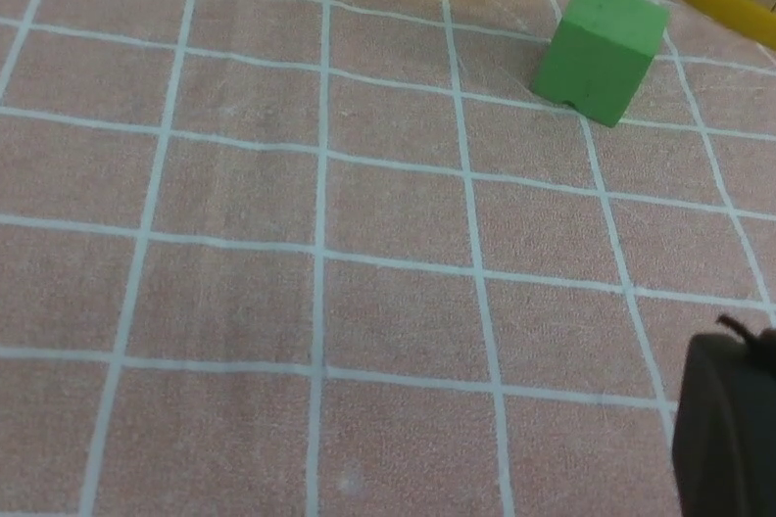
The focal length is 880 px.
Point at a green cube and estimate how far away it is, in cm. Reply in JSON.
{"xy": [600, 52], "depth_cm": 30.6}
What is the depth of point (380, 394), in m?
0.221
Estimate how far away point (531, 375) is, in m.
0.236
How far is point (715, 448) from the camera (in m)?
0.099
